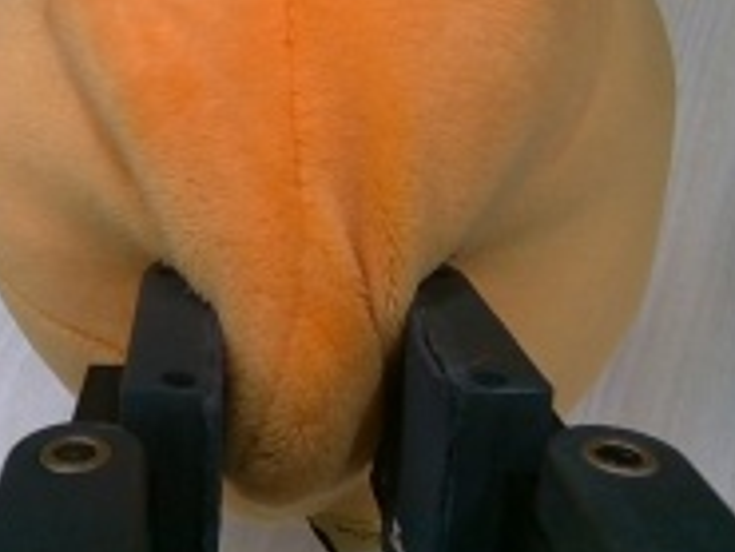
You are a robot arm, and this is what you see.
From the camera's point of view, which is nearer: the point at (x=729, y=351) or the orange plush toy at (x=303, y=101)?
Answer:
The orange plush toy at (x=303, y=101)
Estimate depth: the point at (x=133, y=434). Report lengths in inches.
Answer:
Approximately 2.9 in
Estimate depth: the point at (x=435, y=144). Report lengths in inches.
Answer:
Approximately 3.4 in
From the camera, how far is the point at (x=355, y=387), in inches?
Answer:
Approximately 3.5 in
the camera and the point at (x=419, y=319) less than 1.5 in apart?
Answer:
No
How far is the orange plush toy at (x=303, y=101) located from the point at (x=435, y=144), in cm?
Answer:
Approximately 1.4 cm
